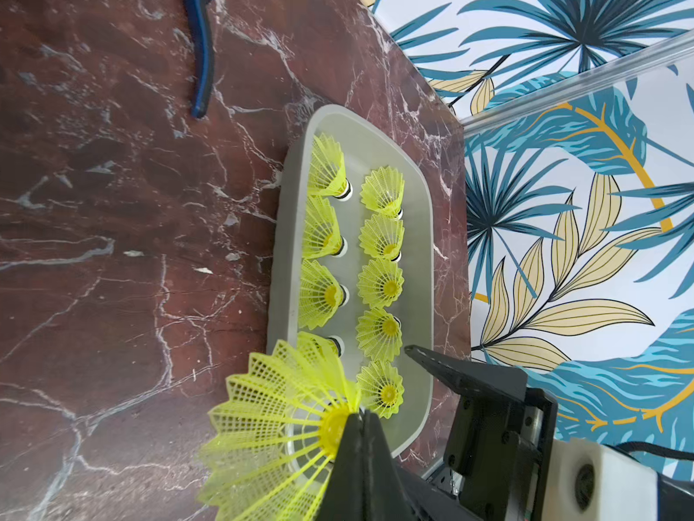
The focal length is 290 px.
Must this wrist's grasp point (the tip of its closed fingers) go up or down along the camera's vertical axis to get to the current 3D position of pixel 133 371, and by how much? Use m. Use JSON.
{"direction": "down", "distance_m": 0.023}

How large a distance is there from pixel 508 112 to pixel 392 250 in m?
0.60

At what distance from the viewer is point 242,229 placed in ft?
0.92

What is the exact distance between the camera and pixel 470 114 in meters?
0.77

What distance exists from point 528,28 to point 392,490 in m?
0.73

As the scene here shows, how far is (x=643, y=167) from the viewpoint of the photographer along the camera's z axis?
1.844ft

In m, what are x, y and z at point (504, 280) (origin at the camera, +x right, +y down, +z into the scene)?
(0.400, 0.047, 0.719)

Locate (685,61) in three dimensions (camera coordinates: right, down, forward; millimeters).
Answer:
(665, -367, 537)

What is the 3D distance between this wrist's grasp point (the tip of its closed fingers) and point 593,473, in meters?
0.12

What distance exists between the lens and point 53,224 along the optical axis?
0.623 feet

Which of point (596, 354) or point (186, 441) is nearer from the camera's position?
point (186, 441)

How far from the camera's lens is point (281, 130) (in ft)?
1.06

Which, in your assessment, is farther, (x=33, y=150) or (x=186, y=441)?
(x=186, y=441)

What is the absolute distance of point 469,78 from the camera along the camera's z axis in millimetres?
652

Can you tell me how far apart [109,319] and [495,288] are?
758mm

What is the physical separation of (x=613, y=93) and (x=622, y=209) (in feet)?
0.80

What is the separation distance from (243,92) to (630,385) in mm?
803

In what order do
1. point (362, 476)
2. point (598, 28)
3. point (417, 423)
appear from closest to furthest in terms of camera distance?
1. point (362, 476)
2. point (417, 423)
3. point (598, 28)

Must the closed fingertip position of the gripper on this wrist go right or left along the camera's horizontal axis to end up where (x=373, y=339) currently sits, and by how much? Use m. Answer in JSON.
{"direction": "right", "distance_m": 0.032}

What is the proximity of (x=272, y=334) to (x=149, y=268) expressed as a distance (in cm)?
10.8

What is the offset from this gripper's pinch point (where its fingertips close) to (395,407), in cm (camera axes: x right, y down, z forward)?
(5.8, 12.6, 27.7)

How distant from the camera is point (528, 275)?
0.68m

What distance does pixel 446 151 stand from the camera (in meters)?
0.67

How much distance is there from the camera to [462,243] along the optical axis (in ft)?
2.32

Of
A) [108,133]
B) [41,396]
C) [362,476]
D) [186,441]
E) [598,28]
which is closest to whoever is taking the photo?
[362,476]

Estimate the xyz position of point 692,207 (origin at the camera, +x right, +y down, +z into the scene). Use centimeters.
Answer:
(64.4, -9.2, 51.0)
